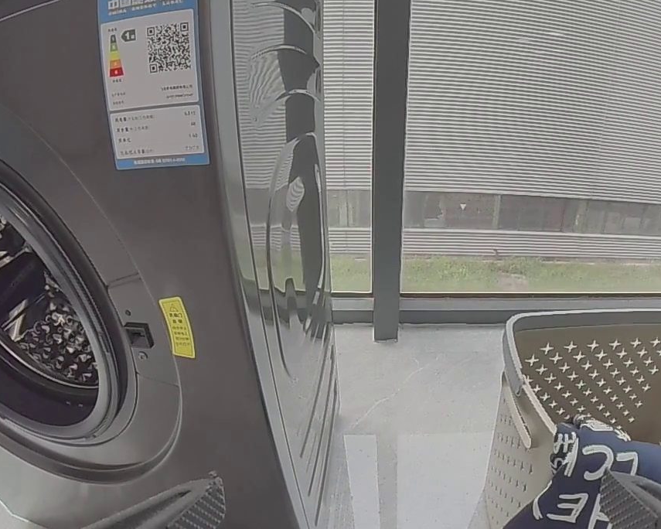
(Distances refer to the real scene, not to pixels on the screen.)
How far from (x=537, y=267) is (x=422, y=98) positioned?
23.69 inches

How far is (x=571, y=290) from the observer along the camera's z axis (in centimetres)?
111.4

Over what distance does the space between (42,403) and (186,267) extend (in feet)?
1.190

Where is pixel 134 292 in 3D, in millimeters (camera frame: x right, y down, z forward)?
(-153, 21, 304)

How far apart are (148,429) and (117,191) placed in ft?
0.822

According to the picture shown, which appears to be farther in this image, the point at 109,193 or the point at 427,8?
the point at 427,8

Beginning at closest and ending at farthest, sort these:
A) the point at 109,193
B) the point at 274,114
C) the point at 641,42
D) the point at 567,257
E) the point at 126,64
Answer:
the point at 126,64 → the point at 109,193 → the point at 274,114 → the point at 641,42 → the point at 567,257

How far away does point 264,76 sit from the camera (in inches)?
11.94

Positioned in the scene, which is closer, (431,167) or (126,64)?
(126,64)

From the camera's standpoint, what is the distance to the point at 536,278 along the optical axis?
111.0 centimetres

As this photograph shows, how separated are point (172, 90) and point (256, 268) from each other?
13.9 centimetres

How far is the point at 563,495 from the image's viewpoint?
28.5 cm

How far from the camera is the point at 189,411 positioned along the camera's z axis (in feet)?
1.131

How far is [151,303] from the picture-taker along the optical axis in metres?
0.306

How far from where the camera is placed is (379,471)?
2.267 ft

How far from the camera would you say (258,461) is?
36.7 centimetres

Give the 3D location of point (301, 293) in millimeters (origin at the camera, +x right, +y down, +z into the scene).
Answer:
(-34, 33, 465)

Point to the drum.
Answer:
(10, 306)
